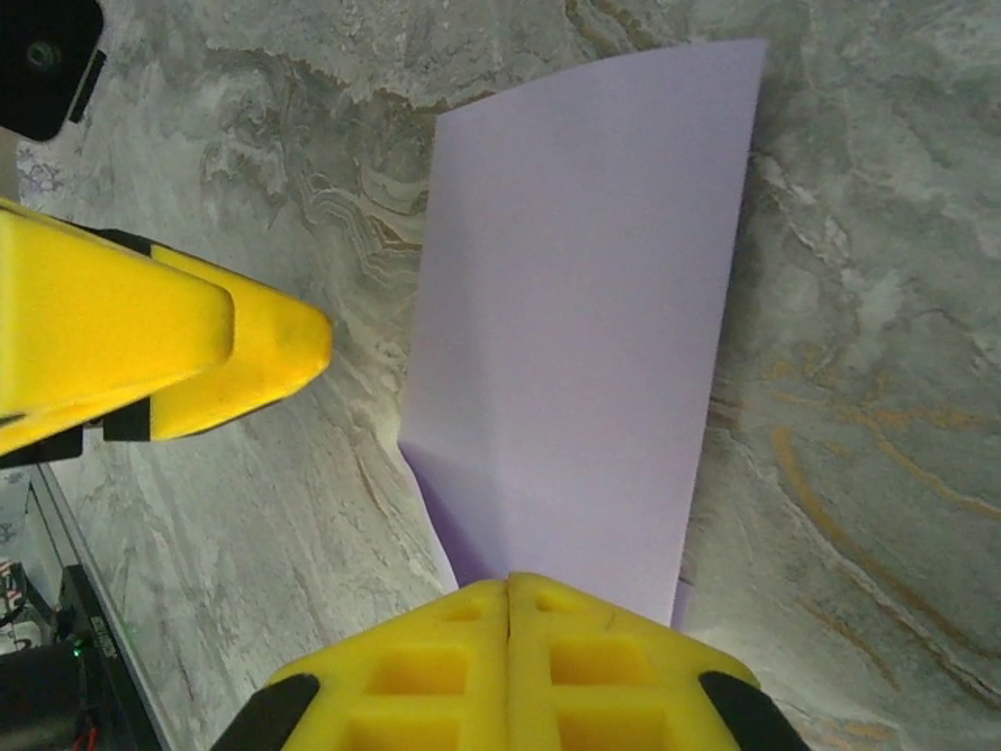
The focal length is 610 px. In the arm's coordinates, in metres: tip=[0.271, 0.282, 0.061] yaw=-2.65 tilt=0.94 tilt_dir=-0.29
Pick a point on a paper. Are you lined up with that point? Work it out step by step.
Paper: pixel (588, 183)
Spot straight below the gripper: (658, 572)
Error right in the image ≈ -0.009 m
Error up in the image ≈ 0.085 m
Image right, in the arm's axes = (cos(yaw), sin(yaw)) = (cos(-2.65), sin(-2.65)) = (-0.882, -0.472)
Image up, in the arm's axes = (-sin(yaw), cos(yaw)) = (0.472, -0.882)
Move = error right * image right + error up * image up = -0.009 * (-0.882, -0.472) + 0.085 * (0.472, -0.882) = (0.048, -0.071) m
Target = tip + move = (0.271, 0.282) + (0.048, -0.071) = (0.319, 0.211) m
Length of the move = sqrt(0.048^2 + (-0.071)^2) = 0.086 m
Lined up (within 0.02 m)? 0.086 >= 0.02, so no
